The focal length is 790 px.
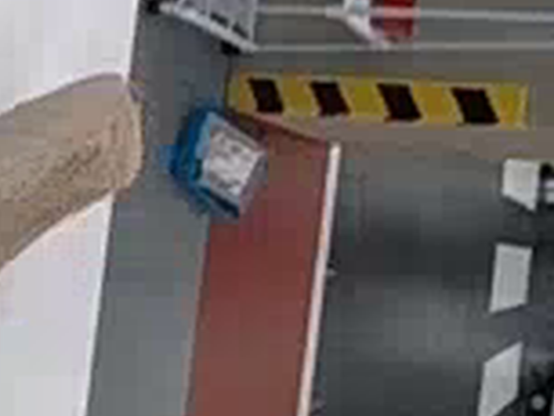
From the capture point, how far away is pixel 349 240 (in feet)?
11.12

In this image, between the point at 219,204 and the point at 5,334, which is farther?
the point at 219,204

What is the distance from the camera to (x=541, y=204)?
841.4cm

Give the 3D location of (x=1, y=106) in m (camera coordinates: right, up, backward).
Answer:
(-0.137, 0.050, -0.378)

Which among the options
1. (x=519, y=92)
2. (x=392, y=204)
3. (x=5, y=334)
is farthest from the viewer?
(x=392, y=204)

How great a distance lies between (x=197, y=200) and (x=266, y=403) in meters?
1.00

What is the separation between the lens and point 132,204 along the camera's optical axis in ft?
6.30

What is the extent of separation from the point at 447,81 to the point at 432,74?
4.0 cm

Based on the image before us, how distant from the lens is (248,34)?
212.7 cm

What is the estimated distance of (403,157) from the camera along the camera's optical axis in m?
3.96

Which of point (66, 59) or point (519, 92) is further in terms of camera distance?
point (519, 92)

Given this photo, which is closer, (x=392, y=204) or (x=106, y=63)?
(x=106, y=63)

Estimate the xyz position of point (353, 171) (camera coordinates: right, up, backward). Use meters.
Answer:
(0.311, 0.156, -3.347)

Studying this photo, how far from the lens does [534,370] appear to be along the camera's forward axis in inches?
358.56

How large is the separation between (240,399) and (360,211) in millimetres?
1127

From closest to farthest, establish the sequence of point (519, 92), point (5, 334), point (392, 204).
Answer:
point (5, 334) < point (519, 92) < point (392, 204)

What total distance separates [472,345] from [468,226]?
98.5cm

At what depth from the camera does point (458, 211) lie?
515.5cm

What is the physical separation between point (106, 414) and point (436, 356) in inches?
133.09

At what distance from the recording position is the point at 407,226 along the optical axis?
4.14 m

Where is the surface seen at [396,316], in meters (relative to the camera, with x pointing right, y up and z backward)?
(0.600, -0.553, -4.130)

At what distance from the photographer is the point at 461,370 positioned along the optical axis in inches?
222.77

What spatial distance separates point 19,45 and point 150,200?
5.309ft
